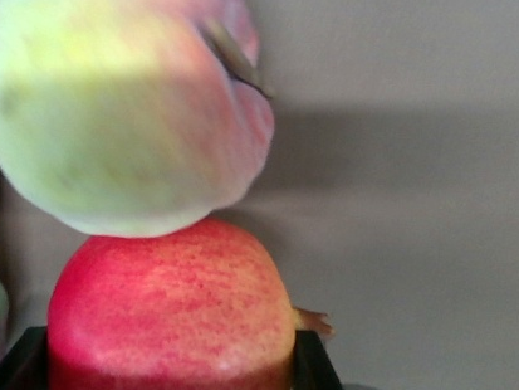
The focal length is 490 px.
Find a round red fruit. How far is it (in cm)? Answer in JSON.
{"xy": [171, 307], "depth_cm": 12.1}
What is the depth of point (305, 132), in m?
0.174
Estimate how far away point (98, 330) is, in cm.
12.2
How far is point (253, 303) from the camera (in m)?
0.128
